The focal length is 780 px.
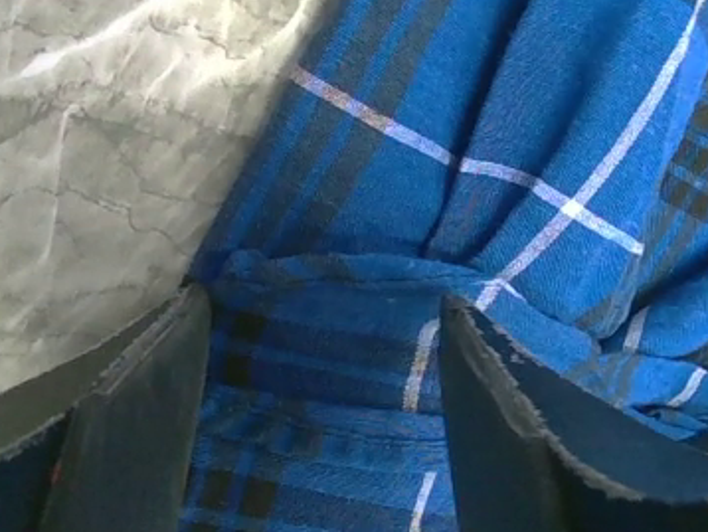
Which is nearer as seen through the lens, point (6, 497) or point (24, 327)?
point (6, 497)

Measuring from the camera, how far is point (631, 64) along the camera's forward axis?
146mm

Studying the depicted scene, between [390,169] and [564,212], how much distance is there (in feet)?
0.123

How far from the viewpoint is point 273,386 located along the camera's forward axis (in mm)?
153

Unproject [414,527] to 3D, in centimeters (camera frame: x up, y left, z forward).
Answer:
(-5.5, -1.3, 16.7)

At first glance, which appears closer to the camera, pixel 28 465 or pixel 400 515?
pixel 28 465

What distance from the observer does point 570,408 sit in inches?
3.59

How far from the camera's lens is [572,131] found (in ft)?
0.490

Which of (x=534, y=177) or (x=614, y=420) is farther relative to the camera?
(x=534, y=177)

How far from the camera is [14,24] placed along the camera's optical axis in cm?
11.8

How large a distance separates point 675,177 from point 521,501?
142 millimetres

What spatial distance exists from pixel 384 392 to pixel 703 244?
4.35 inches

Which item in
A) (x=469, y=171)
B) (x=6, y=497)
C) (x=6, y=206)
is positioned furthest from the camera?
(x=469, y=171)

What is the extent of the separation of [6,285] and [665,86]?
0.128 m

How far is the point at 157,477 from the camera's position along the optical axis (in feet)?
0.393

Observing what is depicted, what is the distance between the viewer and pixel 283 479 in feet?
0.510

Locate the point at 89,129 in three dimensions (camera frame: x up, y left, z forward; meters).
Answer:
(0.023, 0.045, 0.130)

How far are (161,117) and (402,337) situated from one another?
62 millimetres

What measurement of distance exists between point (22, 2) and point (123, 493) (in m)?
0.075

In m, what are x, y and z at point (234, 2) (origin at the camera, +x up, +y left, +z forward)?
(0.047, 0.021, 0.135)

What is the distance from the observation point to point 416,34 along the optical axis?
14.1 centimetres

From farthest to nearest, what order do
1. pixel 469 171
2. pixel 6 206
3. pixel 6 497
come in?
pixel 469 171 → pixel 6 206 → pixel 6 497

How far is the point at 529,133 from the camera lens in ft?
0.489
